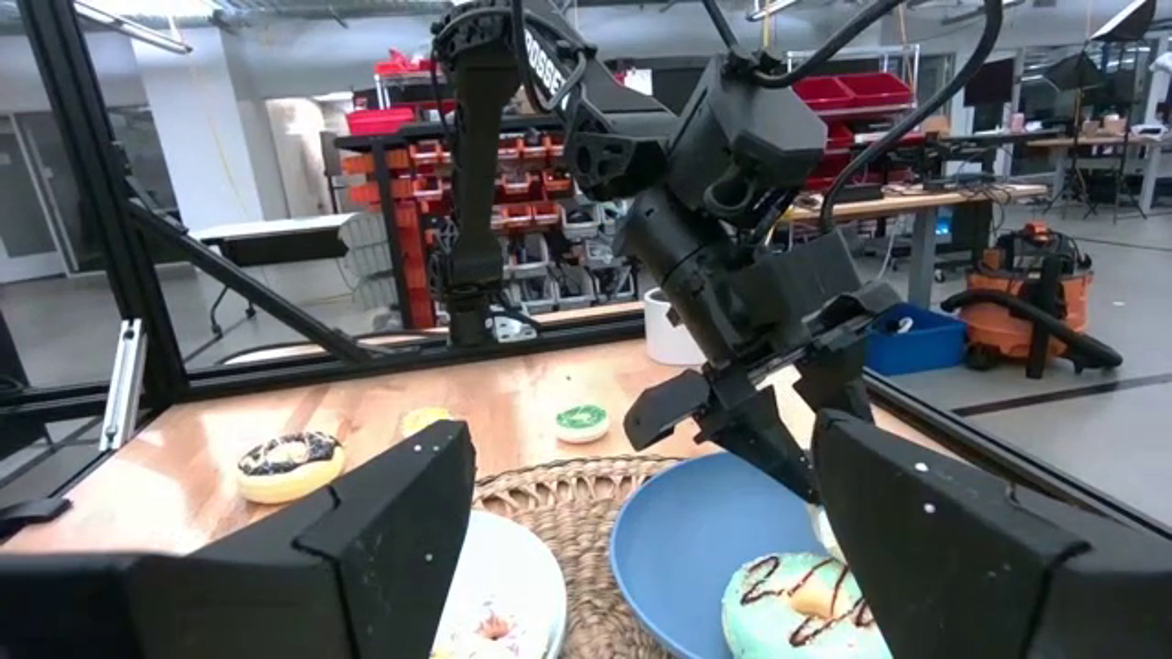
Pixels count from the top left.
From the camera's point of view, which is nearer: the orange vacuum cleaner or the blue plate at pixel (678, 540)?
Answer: The blue plate, it seems.
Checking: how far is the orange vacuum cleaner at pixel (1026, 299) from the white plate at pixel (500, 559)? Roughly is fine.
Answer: Best guess: 2952 millimeters.
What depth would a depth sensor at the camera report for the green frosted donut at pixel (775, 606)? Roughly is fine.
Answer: The depth is 262 millimeters.
